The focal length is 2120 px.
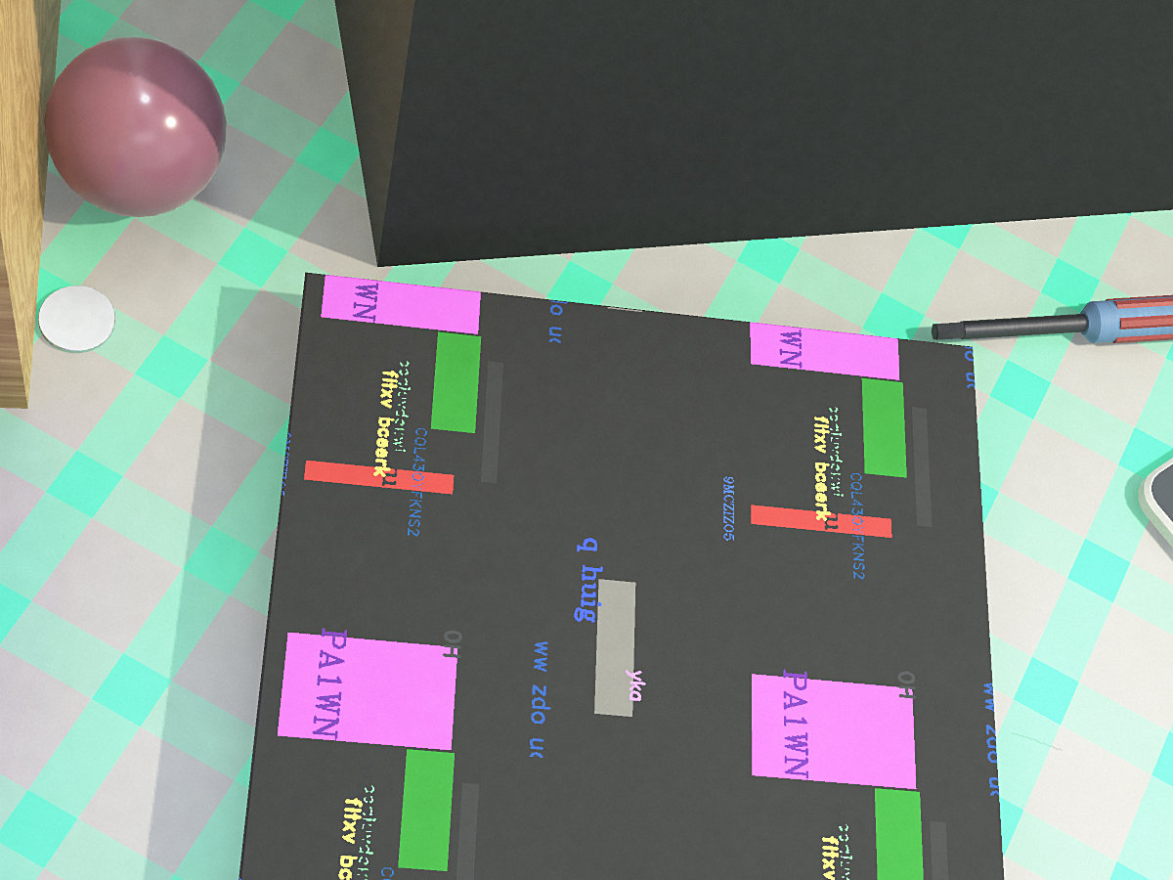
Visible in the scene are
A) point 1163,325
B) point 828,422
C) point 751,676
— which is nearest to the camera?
point 751,676

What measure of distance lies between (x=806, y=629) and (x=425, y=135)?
0.187 m

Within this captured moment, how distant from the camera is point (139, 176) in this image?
0.654 m

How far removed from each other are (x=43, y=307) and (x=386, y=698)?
0.176 m

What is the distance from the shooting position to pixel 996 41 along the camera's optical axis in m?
0.646

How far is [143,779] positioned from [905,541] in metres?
0.240

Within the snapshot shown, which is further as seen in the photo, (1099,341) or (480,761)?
(1099,341)

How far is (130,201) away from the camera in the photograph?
662 millimetres

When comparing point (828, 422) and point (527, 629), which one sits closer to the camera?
point (527, 629)

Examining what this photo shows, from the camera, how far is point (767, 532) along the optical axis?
0.648 meters

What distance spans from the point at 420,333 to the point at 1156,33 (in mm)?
247

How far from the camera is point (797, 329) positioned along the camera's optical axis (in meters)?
0.683

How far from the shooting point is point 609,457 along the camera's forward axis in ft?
2.137

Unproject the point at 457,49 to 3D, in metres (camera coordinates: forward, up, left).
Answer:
(0.600, 0.111, 0.036)

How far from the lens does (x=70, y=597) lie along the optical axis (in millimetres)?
631

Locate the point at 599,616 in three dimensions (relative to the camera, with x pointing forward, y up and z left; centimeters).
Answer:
(62.7, -5.2, -0.4)

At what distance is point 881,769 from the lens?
61.9 cm
